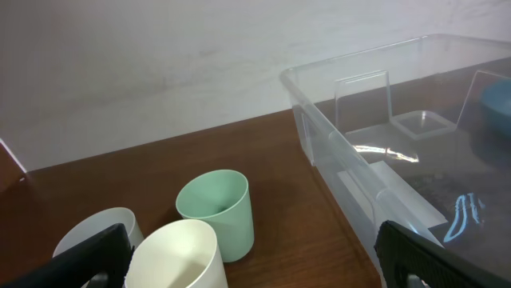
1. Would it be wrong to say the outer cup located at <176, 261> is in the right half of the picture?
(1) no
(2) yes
2
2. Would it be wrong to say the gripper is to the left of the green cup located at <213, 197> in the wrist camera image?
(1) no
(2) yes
2
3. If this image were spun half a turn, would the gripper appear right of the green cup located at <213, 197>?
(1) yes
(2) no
2
